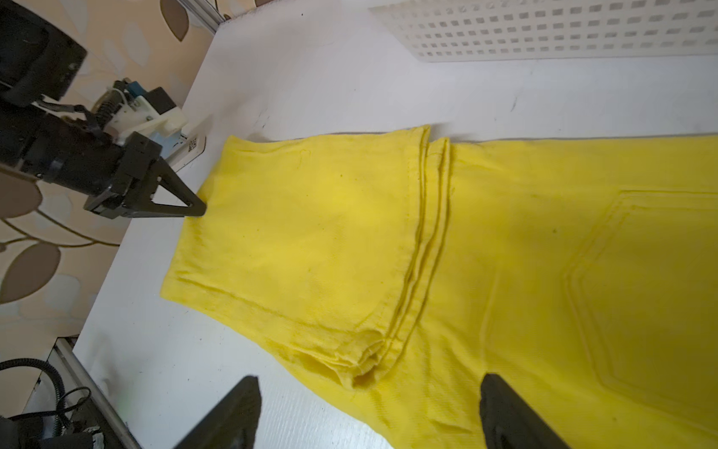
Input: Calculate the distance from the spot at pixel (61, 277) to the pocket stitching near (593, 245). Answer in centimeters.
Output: approx. 85.4 centimeters
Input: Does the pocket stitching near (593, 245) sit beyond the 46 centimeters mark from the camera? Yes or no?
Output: no
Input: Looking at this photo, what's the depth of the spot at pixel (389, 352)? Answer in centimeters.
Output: approx. 21.9 centimeters
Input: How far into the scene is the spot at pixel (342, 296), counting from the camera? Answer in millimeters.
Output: approx. 263 millimeters
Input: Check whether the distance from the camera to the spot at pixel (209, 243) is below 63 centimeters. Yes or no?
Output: yes
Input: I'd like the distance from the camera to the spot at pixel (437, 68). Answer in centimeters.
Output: approx. 30.7 centimeters
